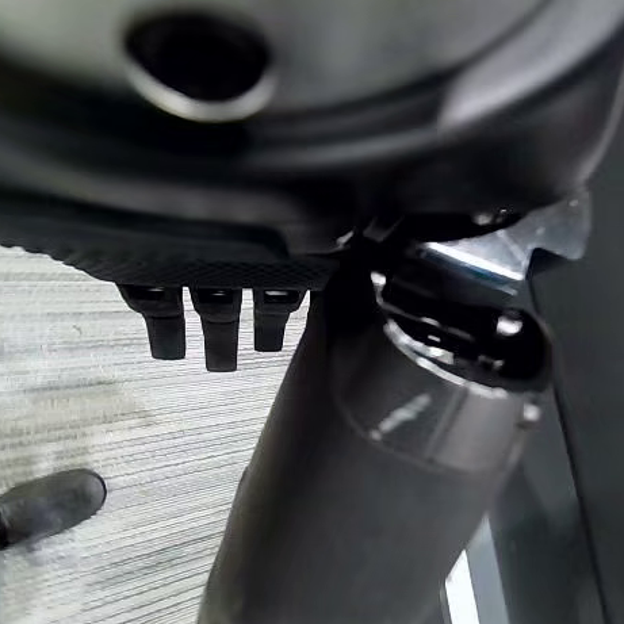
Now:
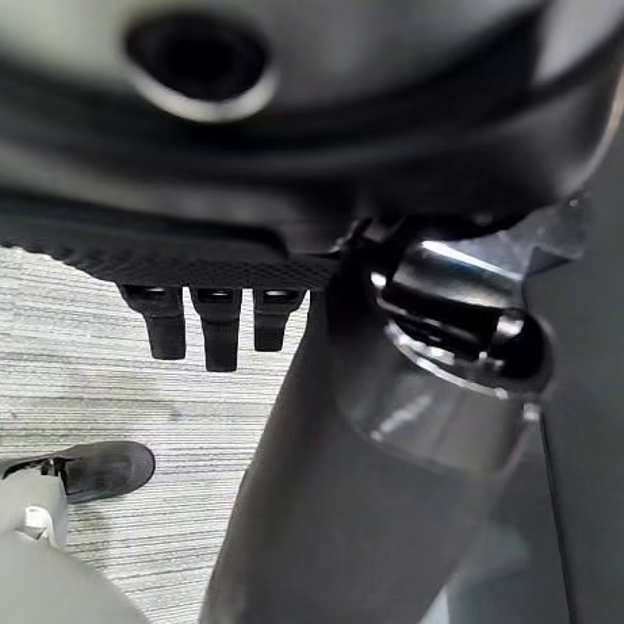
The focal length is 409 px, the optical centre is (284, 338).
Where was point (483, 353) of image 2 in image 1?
on the gripper
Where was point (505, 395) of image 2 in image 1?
on the gripper
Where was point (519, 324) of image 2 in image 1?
on the gripper
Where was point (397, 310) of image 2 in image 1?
on the gripper
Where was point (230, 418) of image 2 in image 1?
hidden
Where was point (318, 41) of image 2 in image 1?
on the gripper
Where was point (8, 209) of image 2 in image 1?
on the gripper
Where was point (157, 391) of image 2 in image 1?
hidden
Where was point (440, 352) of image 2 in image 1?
on the gripper
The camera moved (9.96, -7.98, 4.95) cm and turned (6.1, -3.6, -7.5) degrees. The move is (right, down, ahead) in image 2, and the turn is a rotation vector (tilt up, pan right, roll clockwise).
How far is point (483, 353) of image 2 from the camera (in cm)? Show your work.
Match in image 1: it moves with the camera, so can't triangulate
Estimated depth ≈ 6.2 cm
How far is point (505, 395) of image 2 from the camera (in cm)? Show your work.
Match in image 1: it moves with the camera, so can't triangulate
Estimated depth ≈ 5.7 cm
